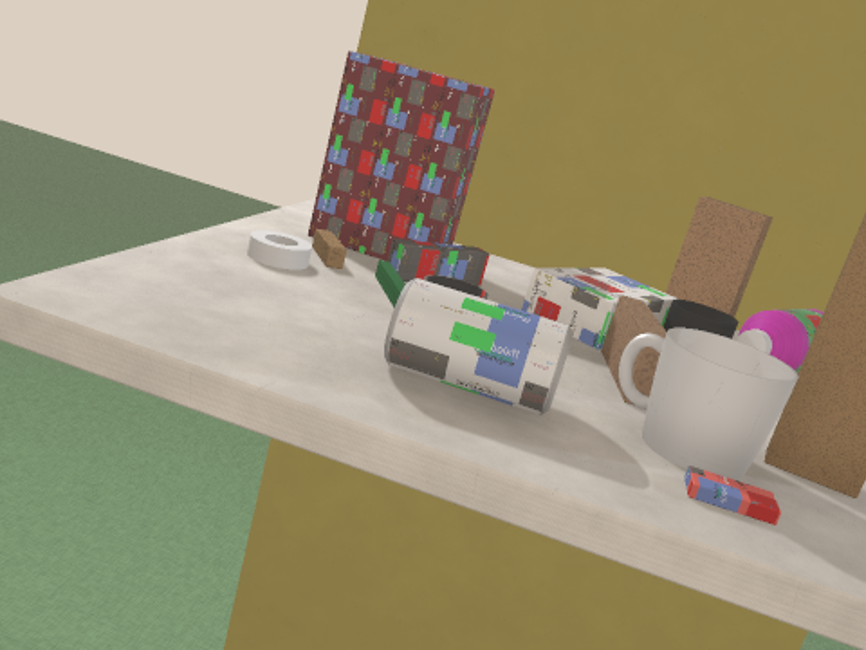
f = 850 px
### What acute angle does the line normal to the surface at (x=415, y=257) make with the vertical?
around 89°

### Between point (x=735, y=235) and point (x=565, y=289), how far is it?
around 20.3 cm

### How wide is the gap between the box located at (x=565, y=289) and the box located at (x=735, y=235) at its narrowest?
around 3.5 cm

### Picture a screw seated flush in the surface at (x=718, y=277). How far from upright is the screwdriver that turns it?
around 90°

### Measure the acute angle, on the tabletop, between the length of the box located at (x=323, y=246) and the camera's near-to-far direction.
around 24°

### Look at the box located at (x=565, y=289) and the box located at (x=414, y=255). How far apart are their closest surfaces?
around 7.2 cm

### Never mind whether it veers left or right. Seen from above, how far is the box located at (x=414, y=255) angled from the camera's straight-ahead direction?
around 50°

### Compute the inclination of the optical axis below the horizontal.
around 17°

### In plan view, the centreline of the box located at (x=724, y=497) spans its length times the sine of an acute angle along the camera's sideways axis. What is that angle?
around 83°

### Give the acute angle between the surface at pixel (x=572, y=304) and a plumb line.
around 0°

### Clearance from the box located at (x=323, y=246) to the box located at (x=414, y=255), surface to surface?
around 4.7 cm

